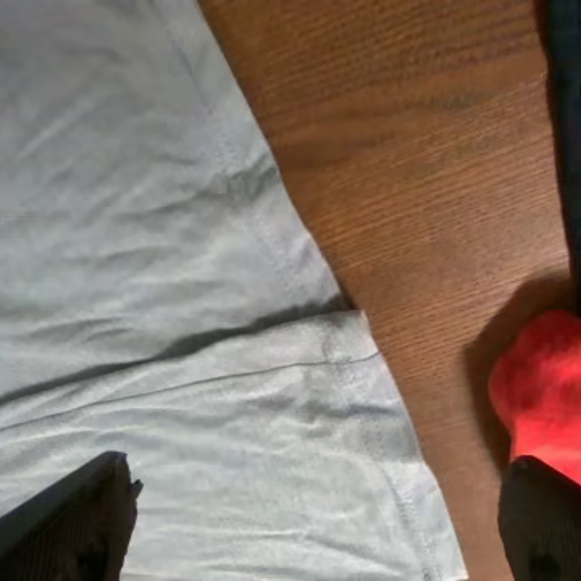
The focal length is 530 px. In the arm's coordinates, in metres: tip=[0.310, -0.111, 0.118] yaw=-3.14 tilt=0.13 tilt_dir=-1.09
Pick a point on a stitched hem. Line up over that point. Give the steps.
Stitched hem: pixel (362, 330)
Where the gripper would land: (337, 280)
Error right in the picture ~ 0.011 m
Error up in the picture ~ -0.022 m
Picture right, in the arm's axes = (cos(yaw), sin(yaw)) = (cos(-3.14), sin(-3.14)) = (-1.000, -0.002)
Picture up, in the arm's axes = (-sin(yaw), cos(yaw)) = (0.002, -1.000)
Move = error right * picture right + error up * picture up = 0.011 * (-1.000, -0.002) + (-0.022) * (0.002, -1.000) = (-0.011, 0.022) m
Goal = tip + move = (0.310, -0.111) + (-0.011, 0.022) = (0.299, -0.089) m
Distance to move = sqrt((-0.011)**2 + 0.022**2) = 0.025 m
Lined up before moving (within 0.02 m)? 0.025 >= 0.02, so no
